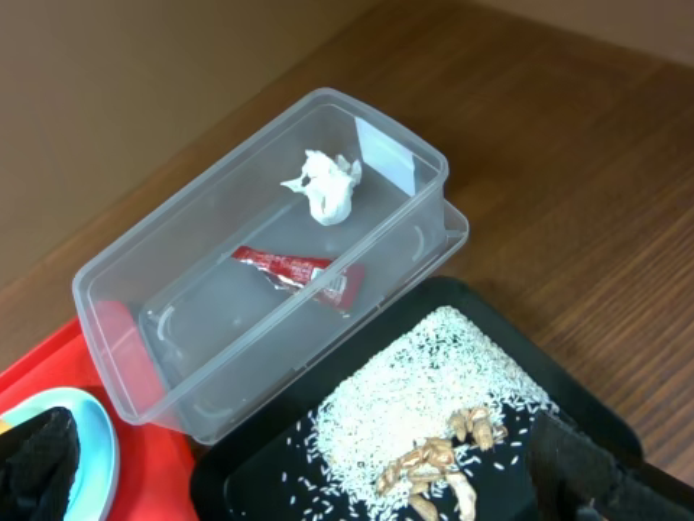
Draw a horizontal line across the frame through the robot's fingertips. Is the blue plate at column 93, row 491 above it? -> no
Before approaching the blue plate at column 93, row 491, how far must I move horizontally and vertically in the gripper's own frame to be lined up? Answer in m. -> left: 0.183 m, then down: 0.281 m
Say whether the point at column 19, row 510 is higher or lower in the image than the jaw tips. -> lower
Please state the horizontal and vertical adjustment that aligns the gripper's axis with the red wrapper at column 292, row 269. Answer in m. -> left: 0.011 m, then down: 0.127 m
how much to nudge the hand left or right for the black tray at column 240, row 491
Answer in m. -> left: 0.051 m
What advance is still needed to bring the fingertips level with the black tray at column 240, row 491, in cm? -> 19.5 cm
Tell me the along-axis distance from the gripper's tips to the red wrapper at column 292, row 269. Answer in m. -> 0.339 m
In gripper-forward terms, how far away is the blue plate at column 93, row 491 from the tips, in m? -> 0.212 m
